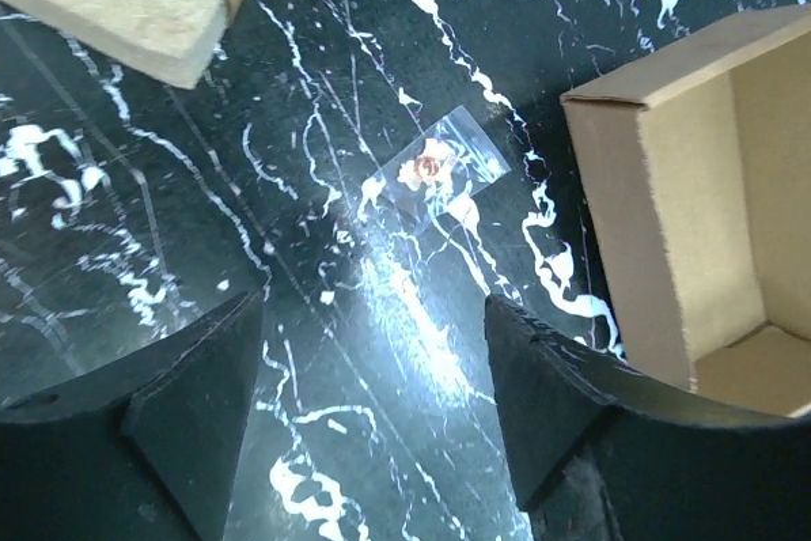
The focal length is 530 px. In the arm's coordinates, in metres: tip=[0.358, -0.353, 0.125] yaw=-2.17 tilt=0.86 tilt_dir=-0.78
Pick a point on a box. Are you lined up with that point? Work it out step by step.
Box: at (692, 136)
Where the gripper would land if lowered straight down: (326, 269)
Offset right in the picture ~ 0.178 m
Offset up in the picture ~ 0.069 m
Picture right, in the arm's axes = (cos(yaw), sin(yaw)) = (cos(-2.17), sin(-2.17)) = (-0.564, -0.826)
Picture up, in the arm's axes = (-sin(yaw), cos(yaw)) = (0.826, -0.564)
Move = offset right * picture right + offset up * picture up = 0.178 * (-0.564, -0.826) + 0.069 * (0.826, -0.564) = (-0.043, -0.186) m
Goal = tip + move = (0.358, -0.353) + (-0.043, -0.186) = (0.315, -0.539) m
Distance to move = sqrt((-0.043)**2 + (-0.186)**2) = 0.191 m
Lined up (within 0.02 m)? 0.191 >= 0.02, so no
